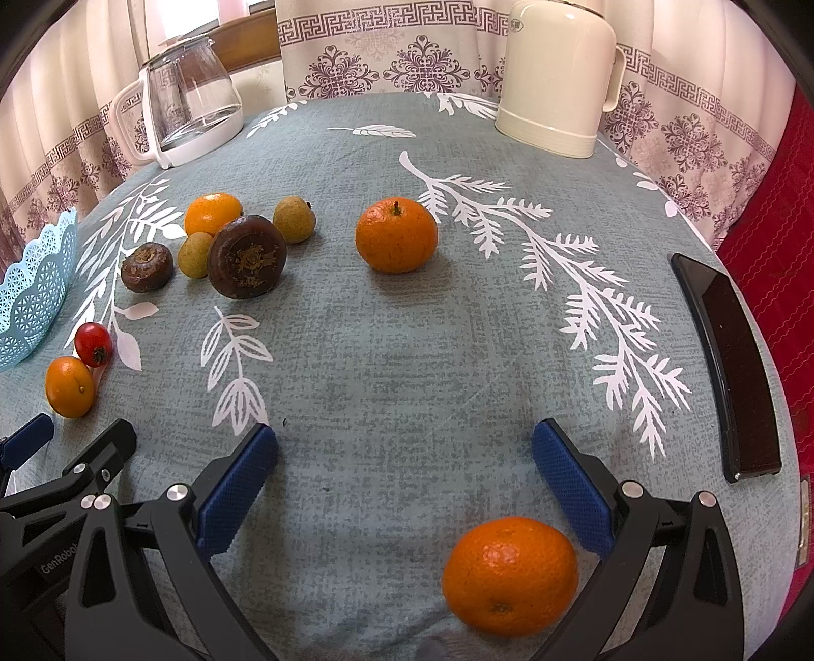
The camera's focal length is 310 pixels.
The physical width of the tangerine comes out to 3.9 centimeters.
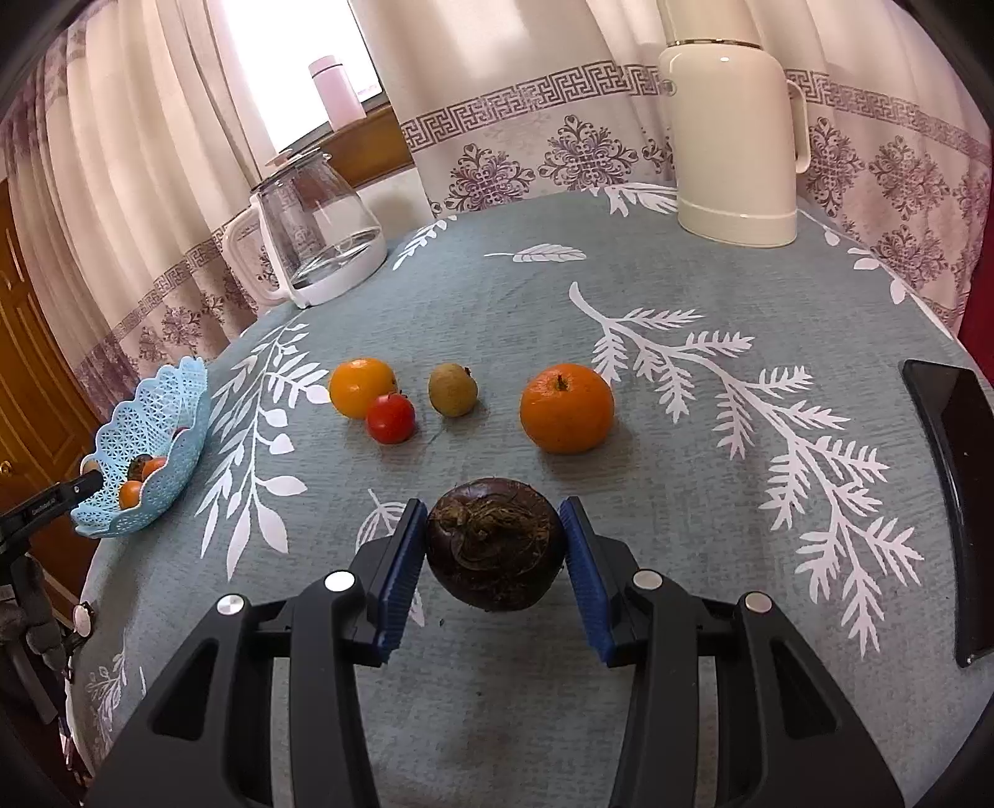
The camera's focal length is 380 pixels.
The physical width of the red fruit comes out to 2.8 centimeters.
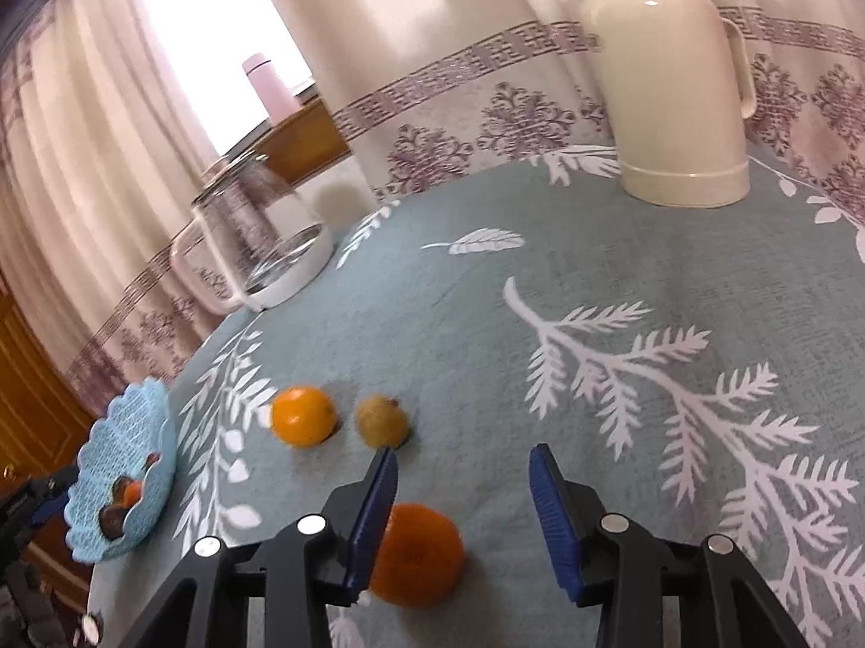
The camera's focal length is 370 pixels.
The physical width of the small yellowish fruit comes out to 2.6 centimeters.
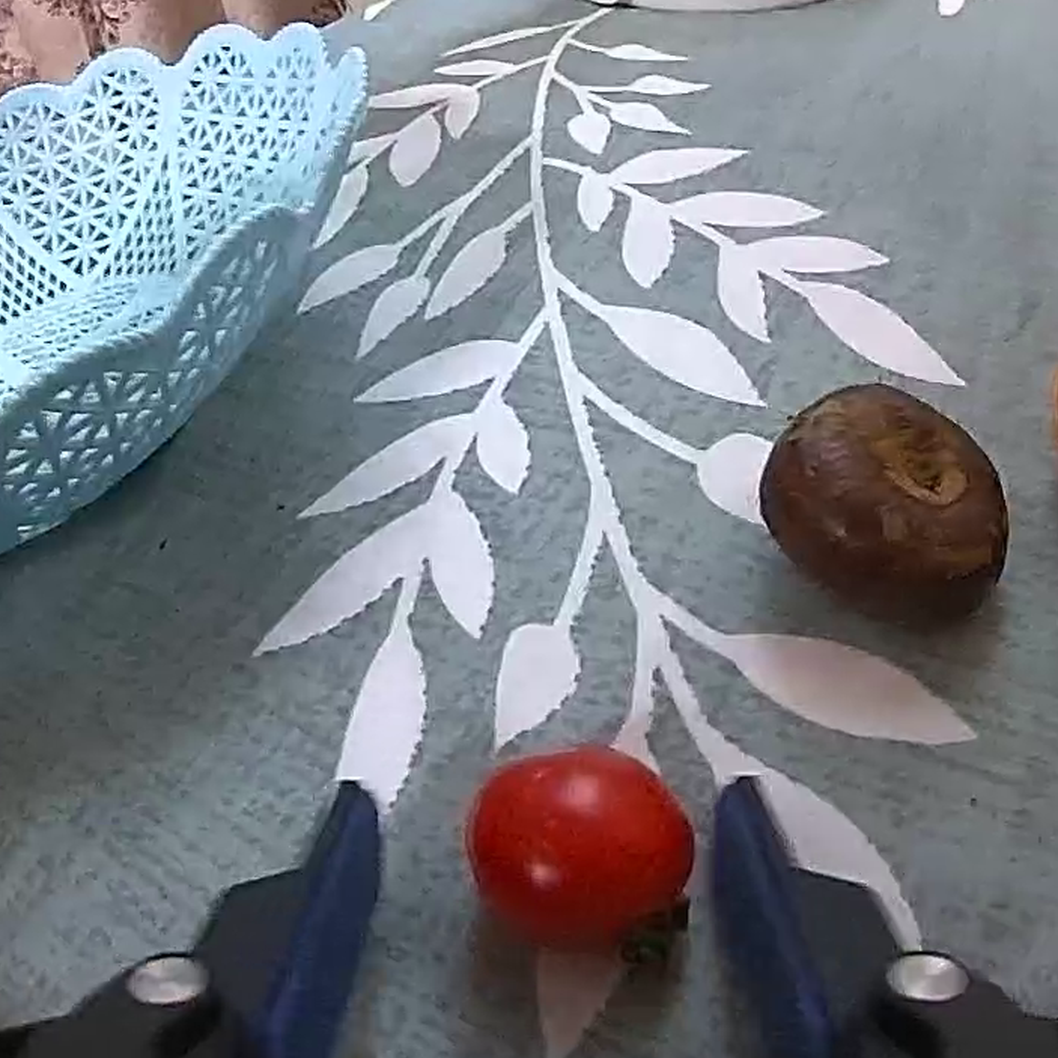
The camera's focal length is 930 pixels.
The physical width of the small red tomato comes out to 2.7 centimeters.
